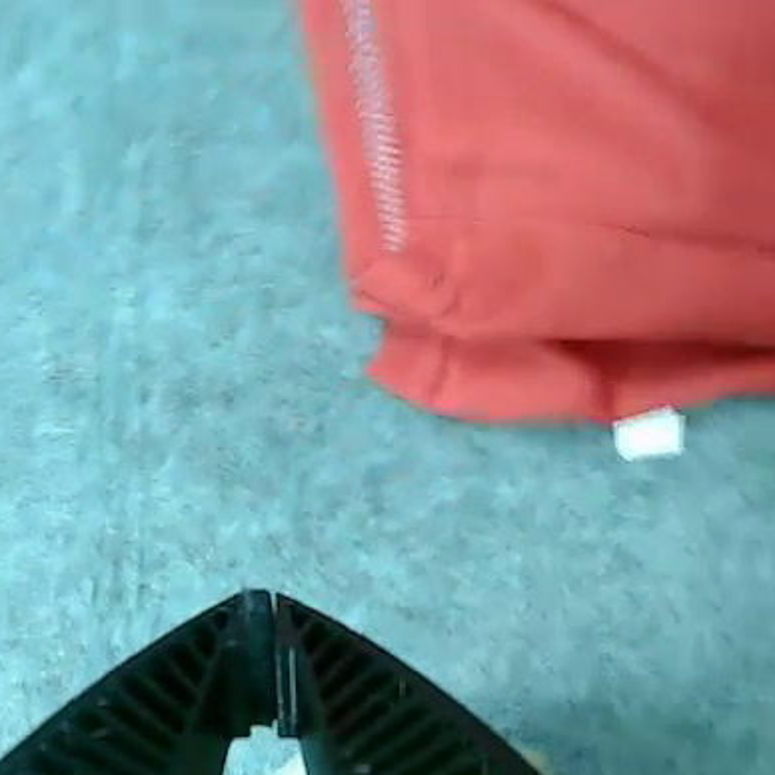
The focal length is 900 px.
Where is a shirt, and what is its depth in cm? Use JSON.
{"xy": [650, 180], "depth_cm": 20.4}
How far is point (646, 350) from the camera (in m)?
0.227
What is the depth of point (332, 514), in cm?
24.4
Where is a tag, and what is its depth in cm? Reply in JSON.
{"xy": [650, 432], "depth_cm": 23.5}
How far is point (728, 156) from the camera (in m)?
0.205
